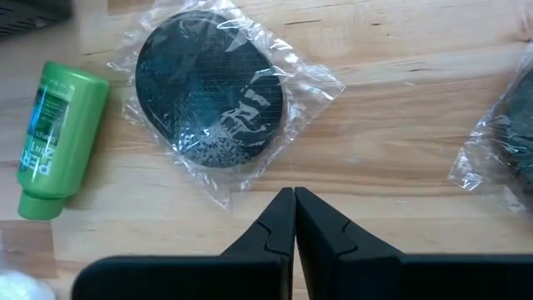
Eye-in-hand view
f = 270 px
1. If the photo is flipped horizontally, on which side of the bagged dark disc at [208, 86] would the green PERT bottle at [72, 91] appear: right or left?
right
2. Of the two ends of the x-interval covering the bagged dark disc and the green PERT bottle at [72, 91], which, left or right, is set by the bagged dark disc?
right
